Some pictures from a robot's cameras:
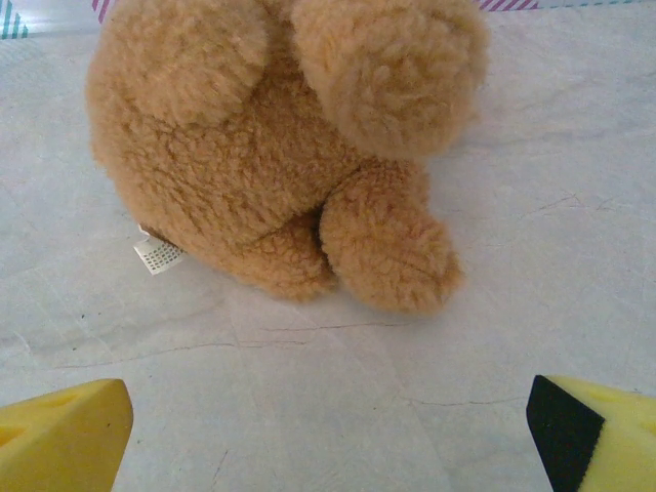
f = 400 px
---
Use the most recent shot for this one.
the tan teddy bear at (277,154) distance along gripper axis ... 0.073 m.
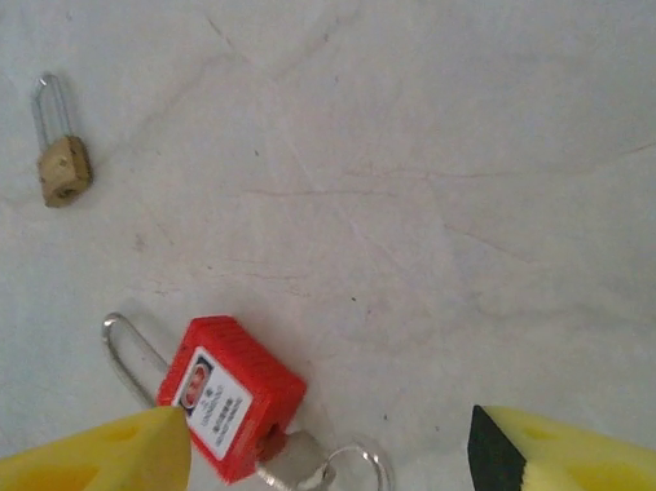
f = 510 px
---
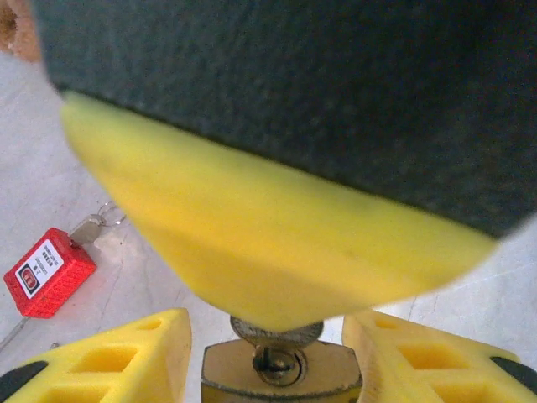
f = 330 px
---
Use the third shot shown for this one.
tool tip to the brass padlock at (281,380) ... 0.038 m.
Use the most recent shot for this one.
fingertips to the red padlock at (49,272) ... 0.177 m.
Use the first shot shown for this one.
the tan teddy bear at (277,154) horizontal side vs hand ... Left.
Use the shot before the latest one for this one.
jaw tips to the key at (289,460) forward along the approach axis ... 0.050 m.
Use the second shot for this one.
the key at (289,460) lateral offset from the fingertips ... Left by 0.012 m.
